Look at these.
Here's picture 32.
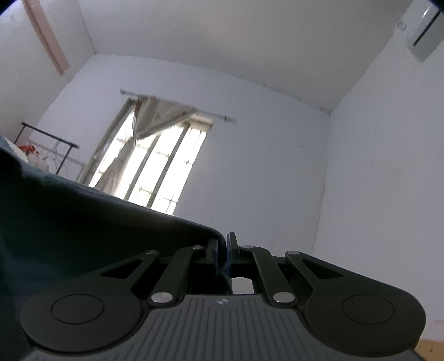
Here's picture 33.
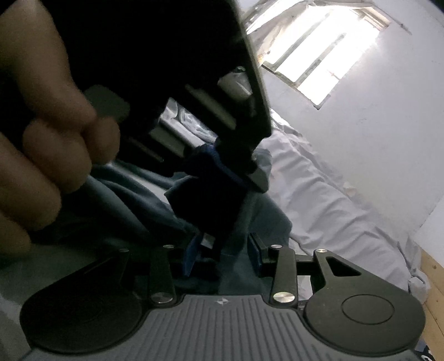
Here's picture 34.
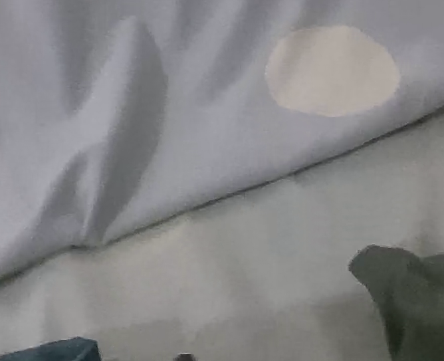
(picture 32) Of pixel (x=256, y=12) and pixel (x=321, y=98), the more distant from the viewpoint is pixel (x=321, y=98).
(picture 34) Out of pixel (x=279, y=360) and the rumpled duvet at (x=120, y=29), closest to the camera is pixel (x=279, y=360).
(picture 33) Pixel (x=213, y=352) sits 4 cm from the camera.
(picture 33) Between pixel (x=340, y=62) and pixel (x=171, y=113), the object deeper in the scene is pixel (x=340, y=62).
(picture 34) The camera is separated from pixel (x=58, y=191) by 25 cm.
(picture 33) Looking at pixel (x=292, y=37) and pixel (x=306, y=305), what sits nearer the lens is pixel (x=306, y=305).
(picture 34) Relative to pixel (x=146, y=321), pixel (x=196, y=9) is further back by 16 cm.
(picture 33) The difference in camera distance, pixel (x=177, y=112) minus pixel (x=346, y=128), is -50 cm.
